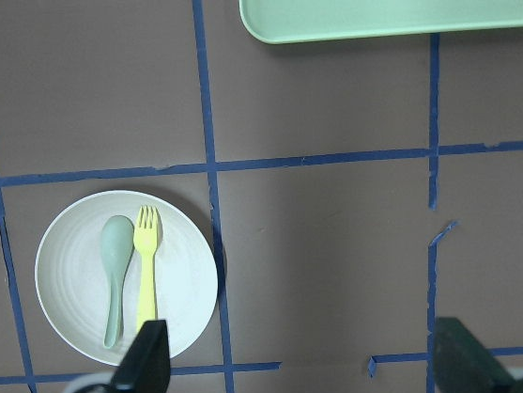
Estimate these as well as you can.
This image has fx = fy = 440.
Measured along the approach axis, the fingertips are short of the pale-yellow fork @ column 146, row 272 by 31.2 centimetres.
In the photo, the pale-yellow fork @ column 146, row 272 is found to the left of the gripper.
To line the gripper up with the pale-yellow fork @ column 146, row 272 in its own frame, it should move 15.2 centimetres to the left and 8.1 centimetres down.
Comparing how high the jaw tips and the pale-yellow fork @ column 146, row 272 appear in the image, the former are lower.
